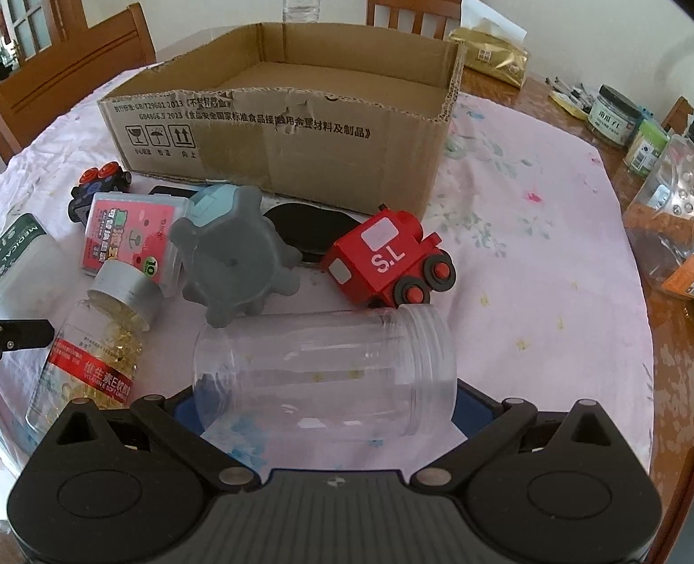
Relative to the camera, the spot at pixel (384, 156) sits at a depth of one hundred sixty-four millimetres.
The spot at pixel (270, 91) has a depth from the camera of one hundred forty-nine millimetres.
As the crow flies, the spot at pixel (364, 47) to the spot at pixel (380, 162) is two hundred fifty-three millimetres.
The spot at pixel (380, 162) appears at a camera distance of one hundred sixty-eight millimetres.
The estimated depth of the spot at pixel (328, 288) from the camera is one hundred seventy-eight millimetres.
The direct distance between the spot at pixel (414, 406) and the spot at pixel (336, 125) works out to one hundred thirty-five millimetres.
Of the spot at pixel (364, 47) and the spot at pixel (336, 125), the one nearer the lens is the spot at pixel (336, 125).
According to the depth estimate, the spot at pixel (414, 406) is one hundred ten millimetres from the camera.
